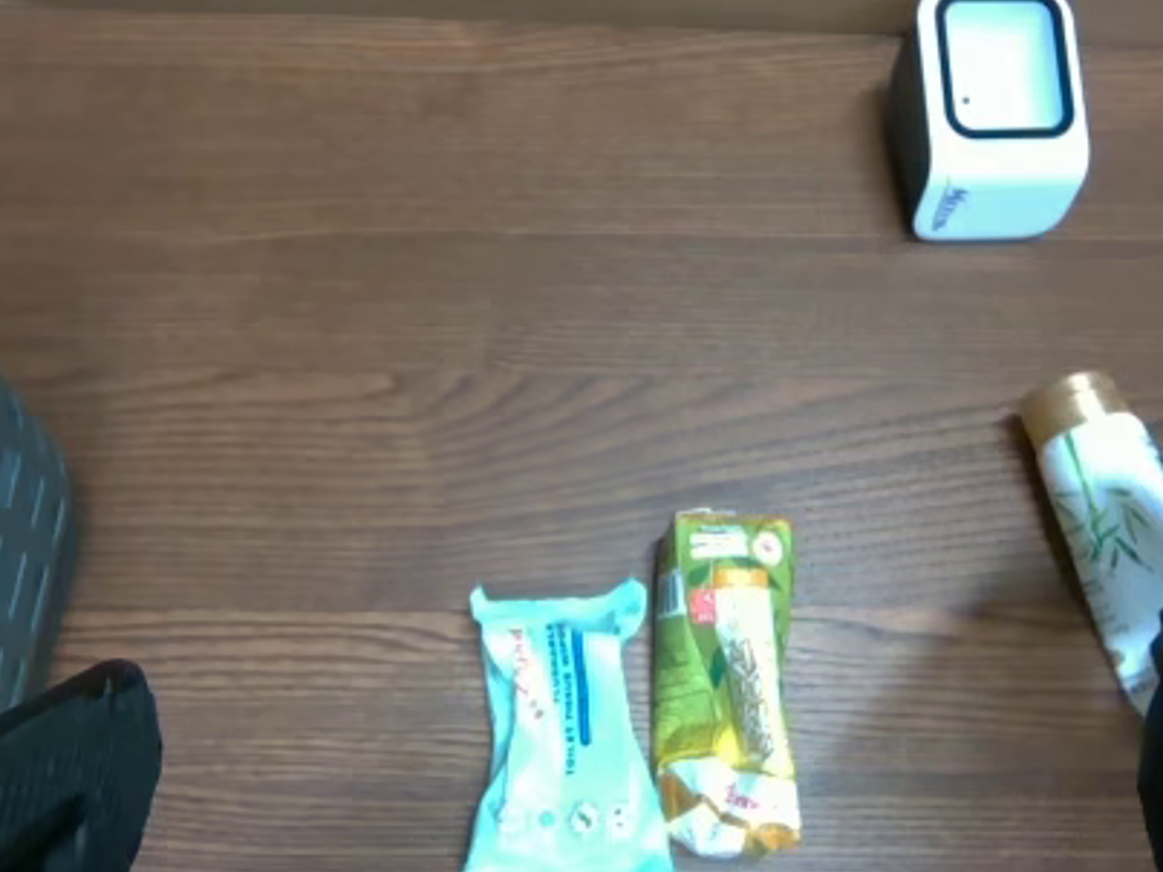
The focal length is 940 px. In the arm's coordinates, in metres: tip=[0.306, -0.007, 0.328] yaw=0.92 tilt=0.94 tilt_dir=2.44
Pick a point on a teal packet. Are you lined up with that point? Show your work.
Teal packet: pixel (567, 841)
Spot straight below the gripper: (567, 830)
Offset right in the image: about 0.000 m
Offset up in the image: about -0.004 m
Image right, in the arm's axes = (cos(yaw), sin(yaw)) = (cos(0.92), sin(0.92)) = (0.606, 0.796)
Image up, in the arm's axes = (-sin(yaw), cos(yaw)) = (-0.796, 0.606)
Move = offset right * image right + offset up * image up = 0.000 * (0.606, 0.796) + (-0.004) * (-0.796, 0.606) = (0.003, -0.002) m
Goal = tip + move = (0.306, -0.007) + (0.003, -0.002) = (0.309, -0.009) m
Length of the move = sqrt(0.003^2 + (-0.002)^2) = 0.004 m
Lined up (within 0.02 m)? 0.004 < 0.02, so yes
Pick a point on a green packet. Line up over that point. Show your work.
Green packet: pixel (728, 552)
Spot straight below the gripper: (567, 830)
Offset right in the image: about 0.064 m
Offset up in the image: about 0.108 m
Image right, in the arm's axes = (cos(yaw), sin(yaw)) = (cos(0.92), sin(0.92)) = (0.606, 0.796)
Image up, in the arm's axes = (-sin(yaw), cos(yaw)) = (-0.796, 0.606)
Move = offset right * image right + offset up * image up = 0.064 * (0.606, 0.796) + 0.108 * (-0.796, 0.606) = (-0.047, 0.116) m
Goal = tip + move = (0.306, -0.007) + (-0.047, 0.116) = (0.259, 0.109) m
Length of the move = sqrt((-0.047)^2 + 0.116^2) = 0.125 m
Lined up already (within 0.02 m)? 0.125 >= 0.02, so no
